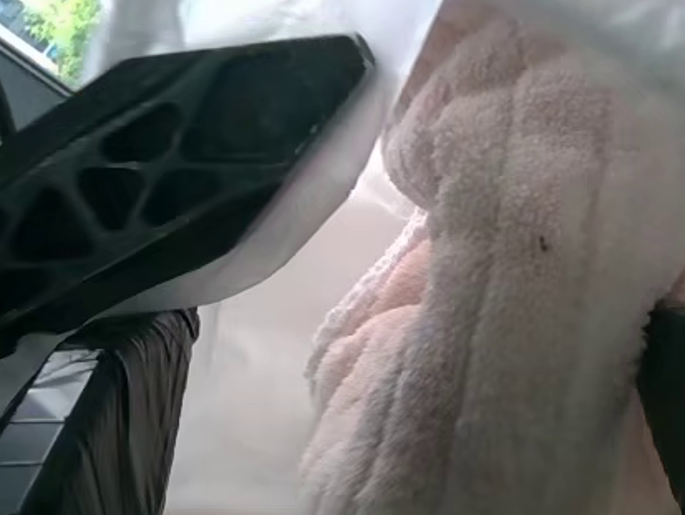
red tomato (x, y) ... red tomato not visible
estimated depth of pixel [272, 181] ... 8cm
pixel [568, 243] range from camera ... 8cm
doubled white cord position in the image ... doubled white cord not visible
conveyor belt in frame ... nope
